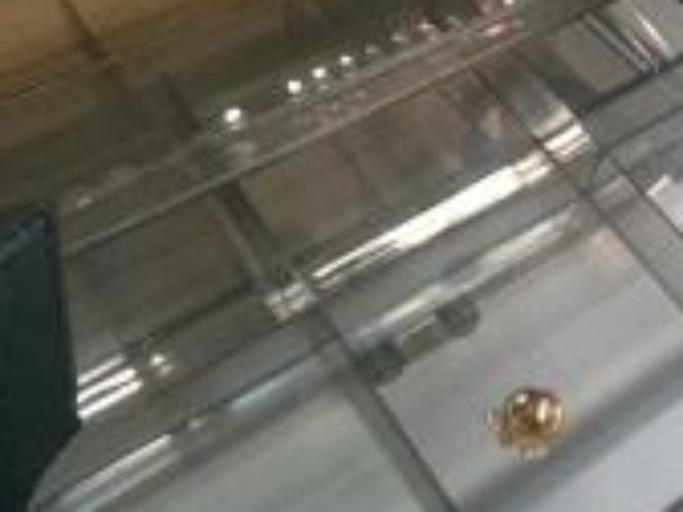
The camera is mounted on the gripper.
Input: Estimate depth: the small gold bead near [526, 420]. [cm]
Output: 16.9 centimetres
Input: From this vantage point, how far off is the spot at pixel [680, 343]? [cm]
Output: 25.6 centimetres
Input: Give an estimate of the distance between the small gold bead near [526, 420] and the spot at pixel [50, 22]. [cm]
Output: 18.0 centimetres
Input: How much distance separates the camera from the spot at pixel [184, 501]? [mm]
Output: 238 millimetres
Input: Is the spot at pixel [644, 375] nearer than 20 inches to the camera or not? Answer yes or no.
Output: Yes
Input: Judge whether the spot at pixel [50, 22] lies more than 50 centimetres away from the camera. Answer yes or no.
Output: No
